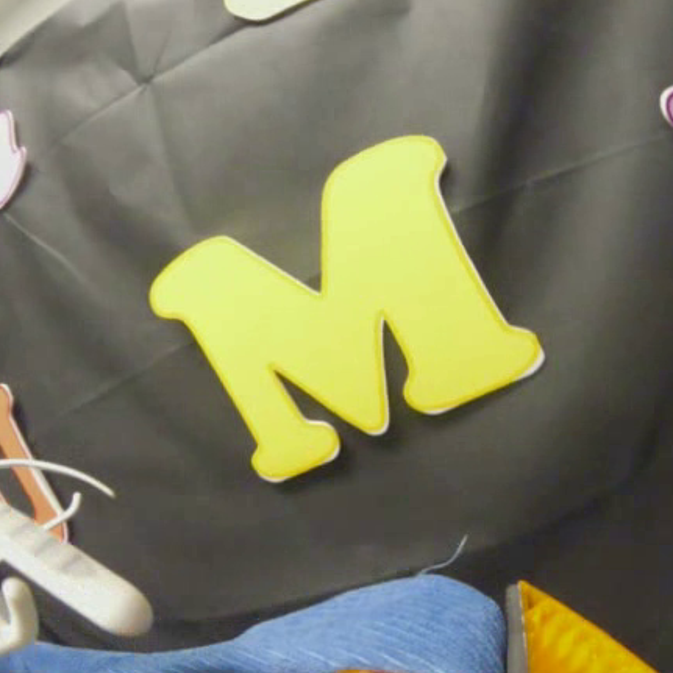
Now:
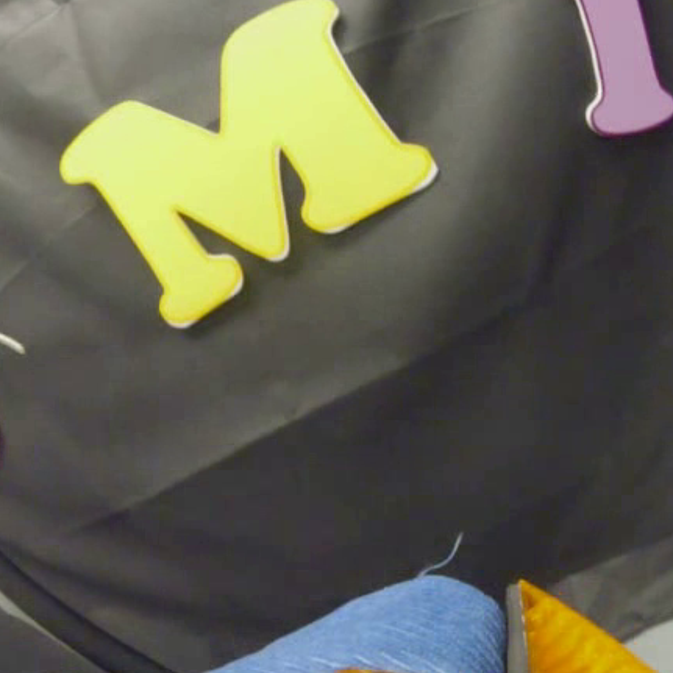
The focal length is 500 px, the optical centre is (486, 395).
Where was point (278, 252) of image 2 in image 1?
[378, 426]
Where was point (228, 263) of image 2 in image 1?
[325, 429]
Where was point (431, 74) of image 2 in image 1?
[542, 242]
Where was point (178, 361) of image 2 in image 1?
[267, 508]
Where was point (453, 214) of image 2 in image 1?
[557, 401]
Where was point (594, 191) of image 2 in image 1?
out of view
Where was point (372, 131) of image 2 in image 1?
[480, 311]
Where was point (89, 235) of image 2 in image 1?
[180, 372]
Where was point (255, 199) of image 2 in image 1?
[356, 370]
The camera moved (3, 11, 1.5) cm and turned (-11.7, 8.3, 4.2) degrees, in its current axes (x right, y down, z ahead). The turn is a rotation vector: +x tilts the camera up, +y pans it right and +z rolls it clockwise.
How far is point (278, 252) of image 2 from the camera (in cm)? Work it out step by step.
Same point in image 1: (378, 426)
Lens distortion: too large to triangulate
Depth by eye ~ 45.3 cm
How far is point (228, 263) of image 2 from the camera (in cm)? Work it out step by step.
Same point in image 1: (325, 429)
Lens distortion: too large to triangulate
Depth by eye ~ 44.7 cm
